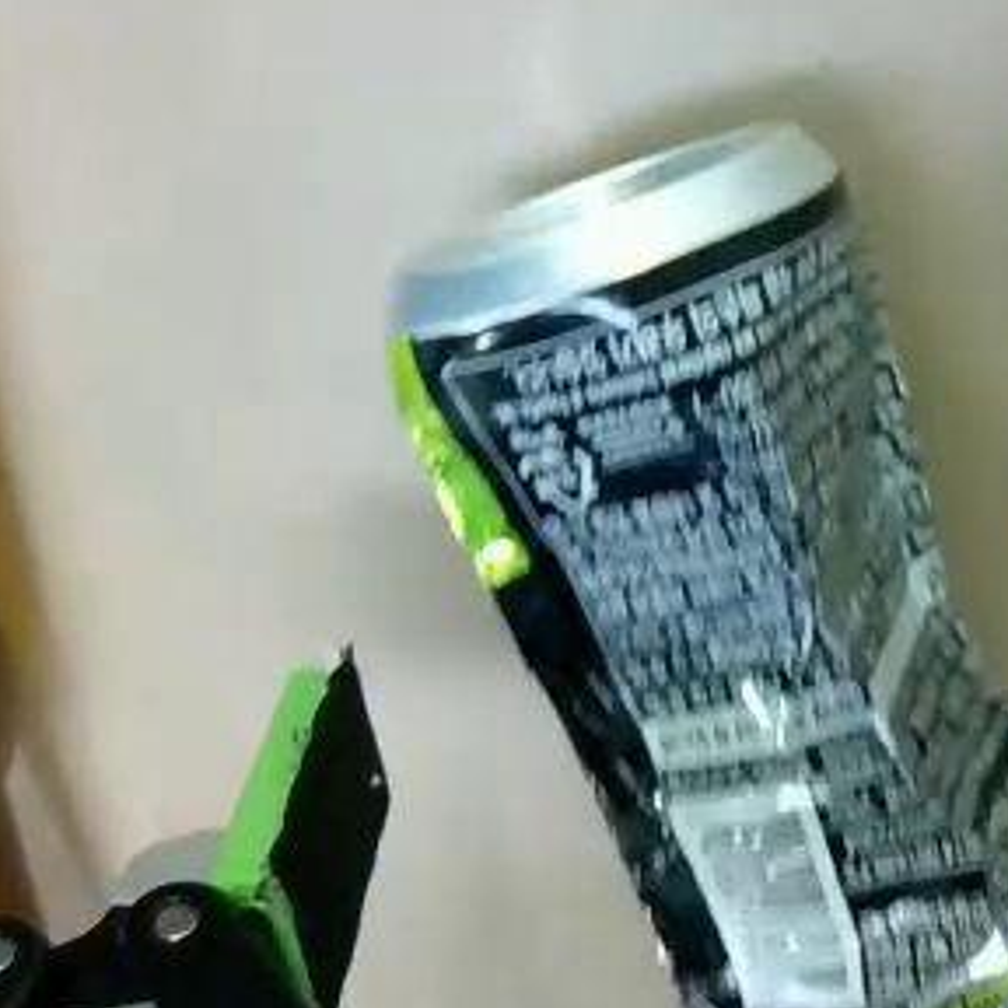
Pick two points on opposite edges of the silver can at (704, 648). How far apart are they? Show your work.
True size ≈ 4.5 cm
Edges: (554, 702), (943, 565)
Apparent size = √((943 - 554)² + (702 - 565)²) = 412 px
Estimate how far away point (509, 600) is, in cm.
13.3
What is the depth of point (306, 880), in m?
0.112
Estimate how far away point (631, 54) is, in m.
0.153
